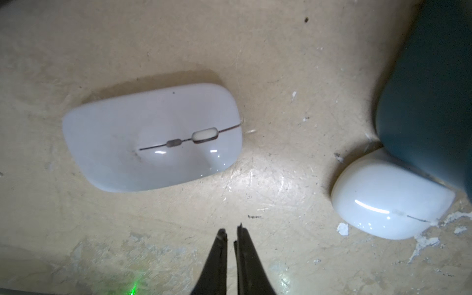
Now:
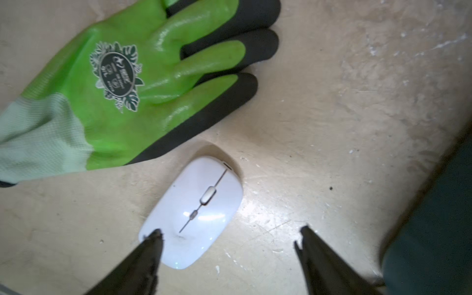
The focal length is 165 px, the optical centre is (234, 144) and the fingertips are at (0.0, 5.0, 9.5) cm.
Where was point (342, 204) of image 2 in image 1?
[323, 43]
